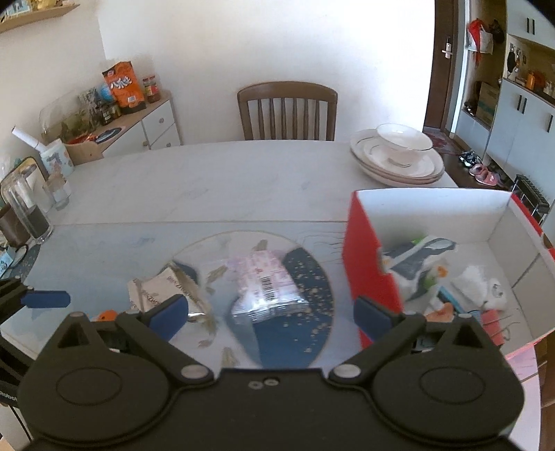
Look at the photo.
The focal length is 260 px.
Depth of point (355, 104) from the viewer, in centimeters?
109.0 cm.
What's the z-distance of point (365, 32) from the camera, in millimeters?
817 mm.
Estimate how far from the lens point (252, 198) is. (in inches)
18.0 in.
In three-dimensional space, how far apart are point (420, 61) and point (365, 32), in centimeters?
30.2 cm.
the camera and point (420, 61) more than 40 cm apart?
Yes.
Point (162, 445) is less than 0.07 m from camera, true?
Yes.
